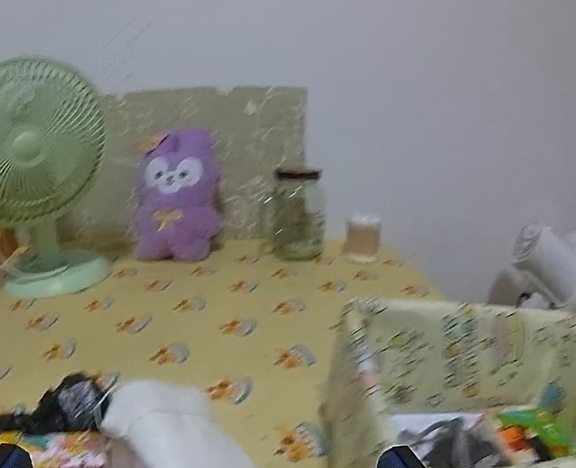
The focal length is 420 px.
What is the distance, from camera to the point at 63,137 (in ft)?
1.450

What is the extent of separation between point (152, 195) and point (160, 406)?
0.458 metres

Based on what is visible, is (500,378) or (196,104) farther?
(196,104)

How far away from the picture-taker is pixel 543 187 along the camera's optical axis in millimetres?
802

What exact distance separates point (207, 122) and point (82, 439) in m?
0.590

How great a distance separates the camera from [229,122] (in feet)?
2.315

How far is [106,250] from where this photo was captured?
26.42 inches

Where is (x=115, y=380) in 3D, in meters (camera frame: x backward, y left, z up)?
(-0.322, 0.148, -0.124)

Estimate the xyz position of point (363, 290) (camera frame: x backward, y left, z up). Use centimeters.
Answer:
(-54.5, -10.1, -7.1)

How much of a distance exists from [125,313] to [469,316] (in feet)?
1.204

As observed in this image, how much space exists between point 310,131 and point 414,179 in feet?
0.703

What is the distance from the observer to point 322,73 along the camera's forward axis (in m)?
0.703

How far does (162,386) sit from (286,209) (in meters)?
0.424

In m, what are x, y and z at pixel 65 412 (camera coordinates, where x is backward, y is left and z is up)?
(-0.225, 0.144, -0.113)

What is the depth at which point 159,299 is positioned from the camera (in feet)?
1.618

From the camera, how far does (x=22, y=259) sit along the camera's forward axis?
1.773 ft

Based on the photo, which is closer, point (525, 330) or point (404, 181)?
point (525, 330)

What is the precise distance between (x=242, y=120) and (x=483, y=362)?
1.848ft

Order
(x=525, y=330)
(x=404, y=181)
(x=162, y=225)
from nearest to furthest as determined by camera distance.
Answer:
(x=525, y=330)
(x=162, y=225)
(x=404, y=181)

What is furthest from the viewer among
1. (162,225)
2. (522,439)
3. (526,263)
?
(526,263)

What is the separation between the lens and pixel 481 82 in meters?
0.734

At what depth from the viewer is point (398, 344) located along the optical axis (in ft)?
0.872

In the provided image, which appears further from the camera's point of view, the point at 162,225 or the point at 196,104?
the point at 196,104
